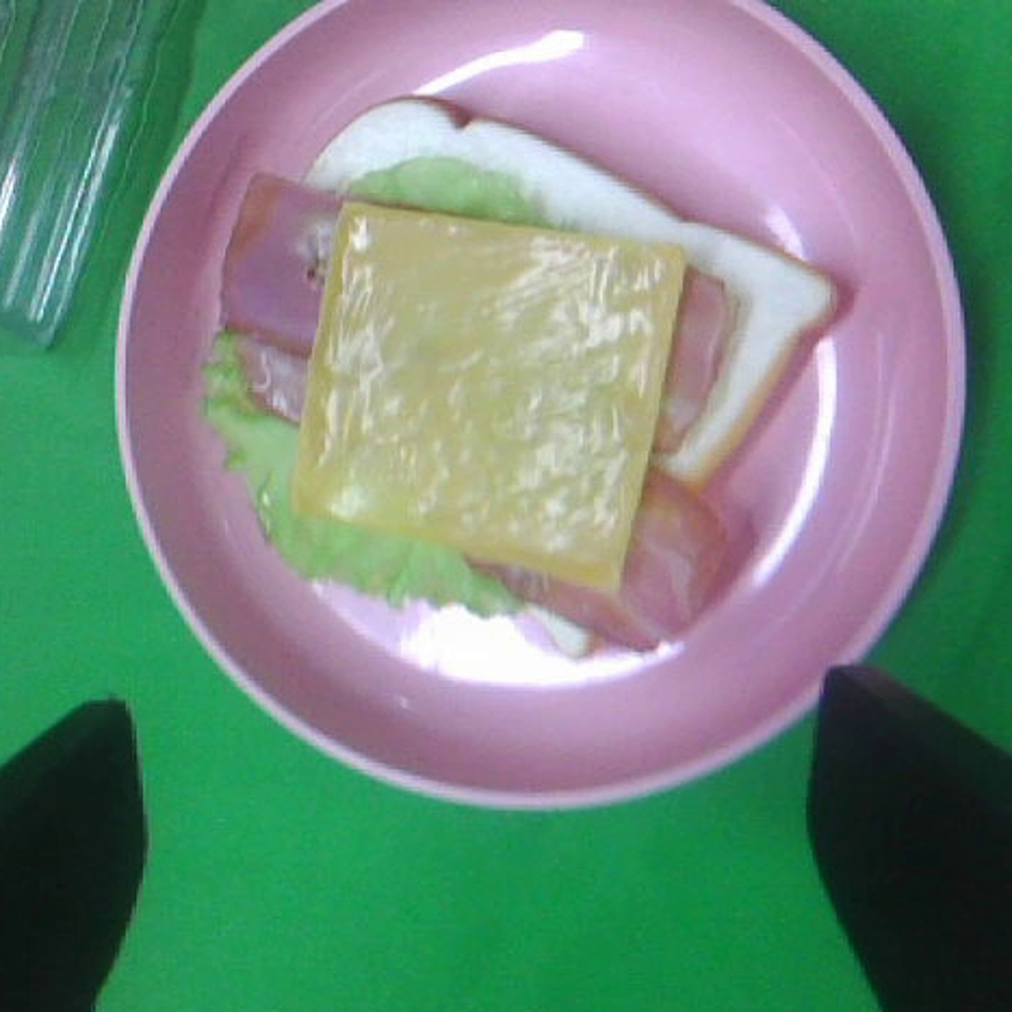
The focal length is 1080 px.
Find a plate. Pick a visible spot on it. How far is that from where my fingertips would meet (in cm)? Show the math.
Where the fingertips would meet: at (455, 761), depth ≈ 12.0 cm
Plate: at (711, 102), depth ≈ 25.5 cm
Ahead = object depth − fingertip depth = 25.5 − 12.0 = 13.5 cm
Right of the fingertips ≈ 6.0 cm
Down from the fingertips ≈ -11.9 cm
Straight-line distance = √(ahead² + right² + down²) = √(13.5² + 6.0² + (-11.9)²) = 19.0 cm
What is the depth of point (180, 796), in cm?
32.4
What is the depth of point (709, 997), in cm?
27.5
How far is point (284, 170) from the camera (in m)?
0.29
